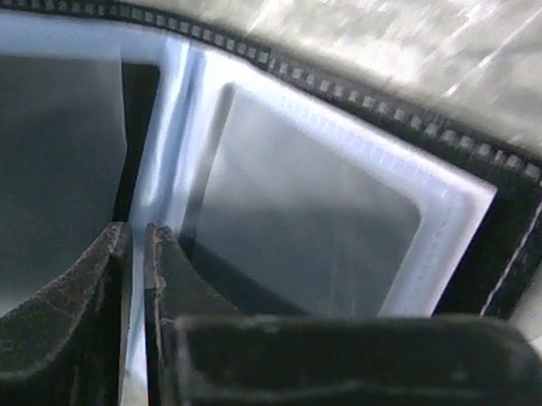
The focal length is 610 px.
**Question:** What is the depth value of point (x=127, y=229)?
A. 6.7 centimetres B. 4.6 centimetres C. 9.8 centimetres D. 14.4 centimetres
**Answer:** D

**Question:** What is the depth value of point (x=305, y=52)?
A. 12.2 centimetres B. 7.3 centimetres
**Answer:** A

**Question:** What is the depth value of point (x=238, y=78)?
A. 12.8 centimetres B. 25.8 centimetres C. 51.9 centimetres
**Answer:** A

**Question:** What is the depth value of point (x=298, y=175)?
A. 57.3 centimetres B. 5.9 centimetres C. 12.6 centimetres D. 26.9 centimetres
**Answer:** C

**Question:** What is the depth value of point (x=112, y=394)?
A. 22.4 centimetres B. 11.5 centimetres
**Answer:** B

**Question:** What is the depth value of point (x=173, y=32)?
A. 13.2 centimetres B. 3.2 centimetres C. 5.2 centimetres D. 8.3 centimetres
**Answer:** A

